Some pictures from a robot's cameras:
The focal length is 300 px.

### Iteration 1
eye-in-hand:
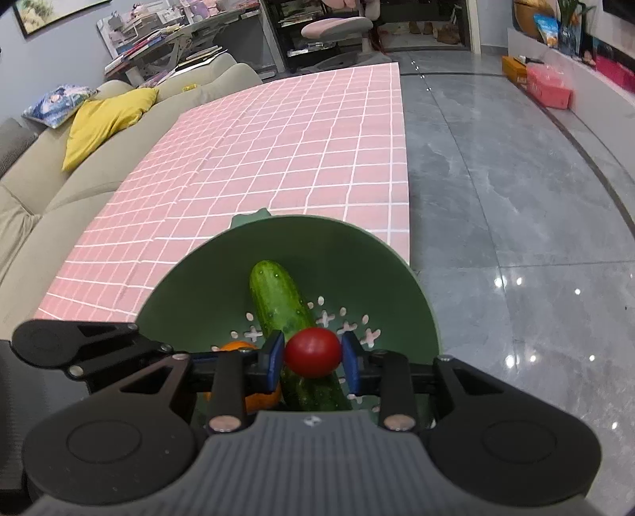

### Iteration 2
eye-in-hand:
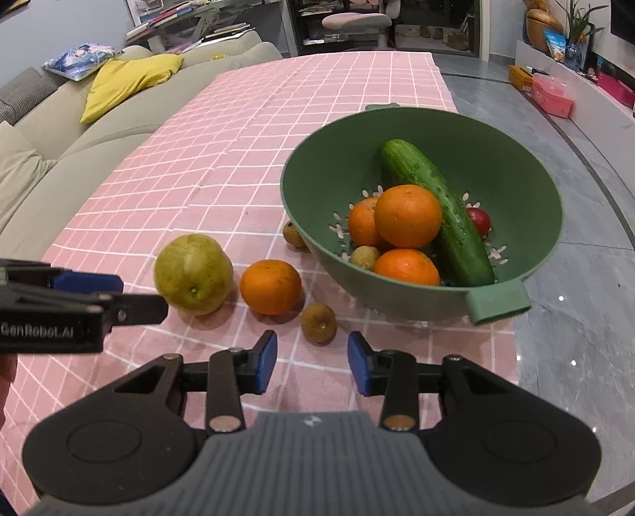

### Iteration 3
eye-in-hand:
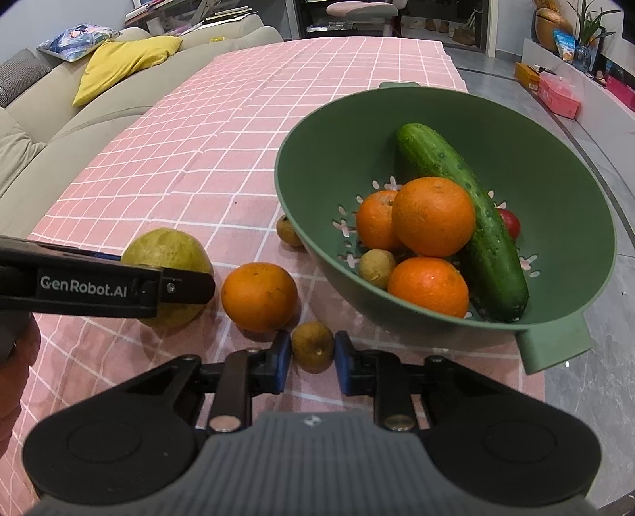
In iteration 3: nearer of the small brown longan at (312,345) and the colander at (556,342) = colander
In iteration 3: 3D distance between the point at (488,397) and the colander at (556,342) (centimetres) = 3.9
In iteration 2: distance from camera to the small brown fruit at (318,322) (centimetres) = 19.2
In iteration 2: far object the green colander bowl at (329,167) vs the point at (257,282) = green colander bowl at (329,167)
